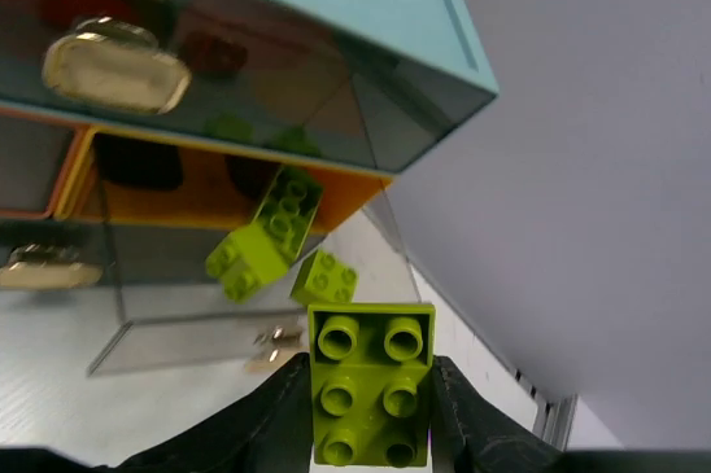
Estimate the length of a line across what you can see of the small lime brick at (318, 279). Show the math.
Real size ≈ 3.4 cm
Endpoints: (299, 272), (353, 293)
Size in pixels = √((353 − 299)² + (293 − 272)²) = 58 px
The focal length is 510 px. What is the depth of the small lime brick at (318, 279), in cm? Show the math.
Depth = focal length × real size / size in pixels = 510 × 3.4 / 58 = 29.9 cm
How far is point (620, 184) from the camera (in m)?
0.465
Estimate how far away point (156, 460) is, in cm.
7.2
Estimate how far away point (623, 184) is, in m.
0.464
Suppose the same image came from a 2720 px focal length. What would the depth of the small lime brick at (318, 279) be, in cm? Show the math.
Depth = focal length × real size / size in pixels = 2720 × 3.4 / 58 = 159.4 cm
